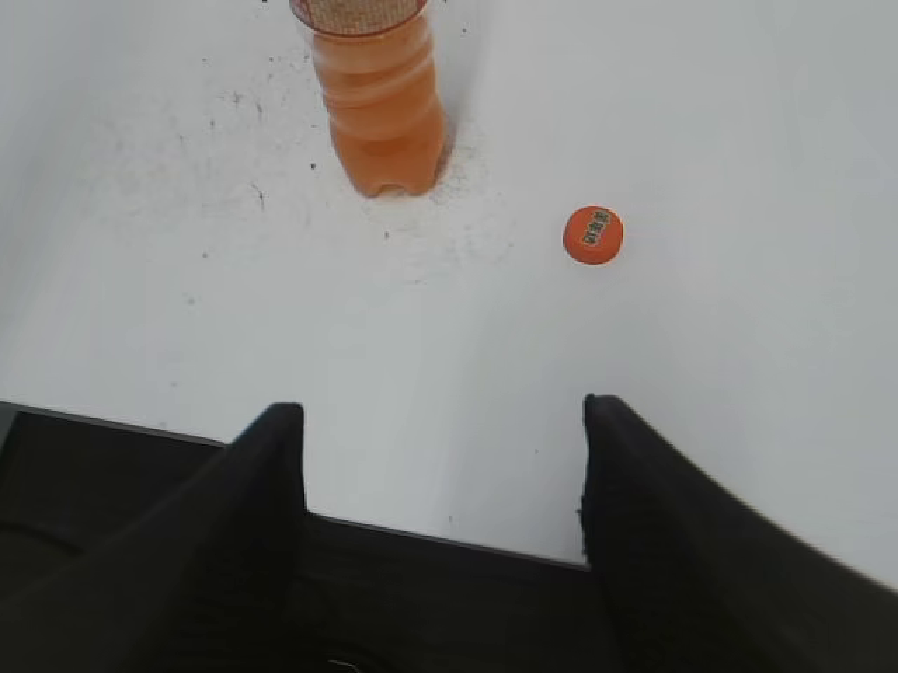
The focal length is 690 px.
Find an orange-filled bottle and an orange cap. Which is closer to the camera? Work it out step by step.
Orange-filled bottle: at (372, 45), depth ≈ 28.0 cm
Orange cap: at (594, 234), depth ≈ 34.1 cm
Depths: 28.0 < 34.1
Answer: orange-filled bottle
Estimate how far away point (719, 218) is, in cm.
35.5
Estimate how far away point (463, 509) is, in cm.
29.6
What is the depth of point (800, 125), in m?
0.378
